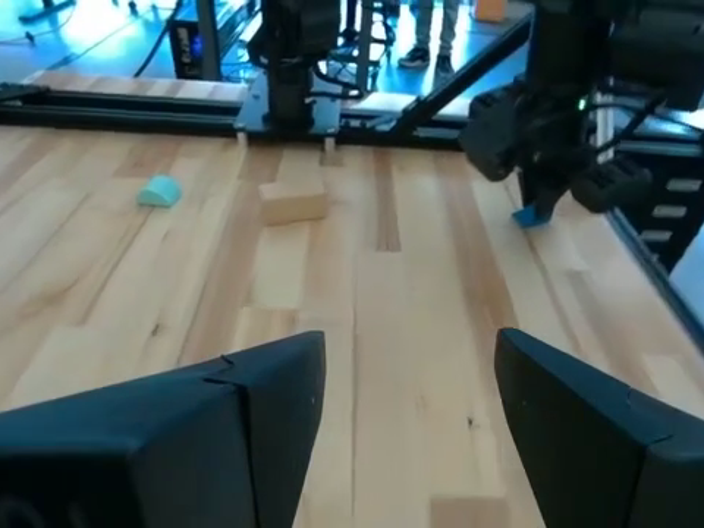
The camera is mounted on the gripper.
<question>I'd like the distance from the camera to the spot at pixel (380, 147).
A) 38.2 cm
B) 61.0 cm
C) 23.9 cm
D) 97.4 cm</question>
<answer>B</answer>
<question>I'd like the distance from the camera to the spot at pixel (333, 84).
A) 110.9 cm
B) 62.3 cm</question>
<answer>B</answer>
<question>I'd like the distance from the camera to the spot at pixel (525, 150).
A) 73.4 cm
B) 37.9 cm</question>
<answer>B</answer>
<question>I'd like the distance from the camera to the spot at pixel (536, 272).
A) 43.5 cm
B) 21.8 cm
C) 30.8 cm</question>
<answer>A</answer>
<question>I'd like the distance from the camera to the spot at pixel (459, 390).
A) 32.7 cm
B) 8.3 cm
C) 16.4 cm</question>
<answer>A</answer>
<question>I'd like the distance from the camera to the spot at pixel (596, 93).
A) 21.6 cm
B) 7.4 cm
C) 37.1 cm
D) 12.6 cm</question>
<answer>C</answer>
